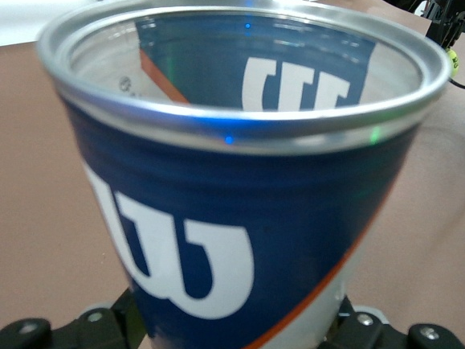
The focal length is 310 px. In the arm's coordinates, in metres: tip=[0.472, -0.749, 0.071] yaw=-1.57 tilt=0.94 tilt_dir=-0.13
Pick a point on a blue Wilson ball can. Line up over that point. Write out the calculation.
Blue Wilson ball can: at (245, 126)
Where the gripper would land: (229, 343)
Error right in the picture ≈ -0.011 m (as if seen from straight overhead; perspective puts the point's pixel right of the landing spot)
Error up in the picture ≈ -0.029 m (as if seen from straight overhead; perspective puts the point's pixel above the landing spot)
Picture right, in the arm's axes = (cos(yaw), sin(yaw)) = (cos(-1.57), sin(-1.57)) = (0.001, -1.000)
Picture up, in the arm's axes = (-sin(yaw), cos(yaw)) = (1.000, 0.001)
Move = error right × picture right + error up × picture up = -0.011 × (0.001, -1.000) + (-0.029) × (1.000, 0.001) = (-0.029, 0.011) m
New position = tip + move = (0.472, -0.749) + (-0.029, 0.011) = (0.443, -0.738) m
Length of the move = √((-0.029)² + 0.011²) = 0.031 m
Already lined up (within 0.02 m)? 0.031 ≥ 0.02, so no
